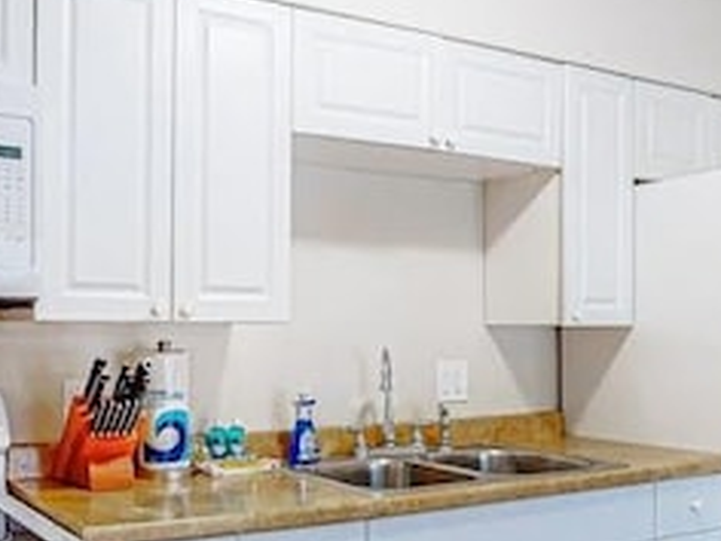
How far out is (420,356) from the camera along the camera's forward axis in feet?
9.09

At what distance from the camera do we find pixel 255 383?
241cm

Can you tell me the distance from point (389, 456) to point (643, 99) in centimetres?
137

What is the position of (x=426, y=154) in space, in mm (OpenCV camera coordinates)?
(167, -307, 2465)

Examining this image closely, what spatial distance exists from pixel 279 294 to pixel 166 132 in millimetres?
461

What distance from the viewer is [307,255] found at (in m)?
2.55

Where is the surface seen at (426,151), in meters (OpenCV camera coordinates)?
(0.16, -0.31, 2.42)

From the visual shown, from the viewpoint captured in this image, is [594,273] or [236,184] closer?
[236,184]

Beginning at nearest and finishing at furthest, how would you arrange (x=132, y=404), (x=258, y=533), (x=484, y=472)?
(x=258, y=533) < (x=132, y=404) < (x=484, y=472)

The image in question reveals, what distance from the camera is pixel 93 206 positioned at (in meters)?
1.88

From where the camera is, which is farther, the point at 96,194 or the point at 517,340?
the point at 517,340

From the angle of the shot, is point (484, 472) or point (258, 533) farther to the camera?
point (484, 472)

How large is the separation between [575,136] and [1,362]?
174 cm

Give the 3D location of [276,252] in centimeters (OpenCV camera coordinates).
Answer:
(-21, -4, 212)

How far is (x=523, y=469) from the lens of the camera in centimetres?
265

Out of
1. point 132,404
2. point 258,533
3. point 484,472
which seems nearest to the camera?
point 258,533

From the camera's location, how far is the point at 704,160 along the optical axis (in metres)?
3.04

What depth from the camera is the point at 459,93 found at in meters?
2.46

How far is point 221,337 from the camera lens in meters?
2.35

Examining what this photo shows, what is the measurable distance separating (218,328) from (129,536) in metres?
0.88

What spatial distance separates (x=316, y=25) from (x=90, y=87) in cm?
61

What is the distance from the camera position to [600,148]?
2.77 meters

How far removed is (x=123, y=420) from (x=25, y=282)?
48 cm
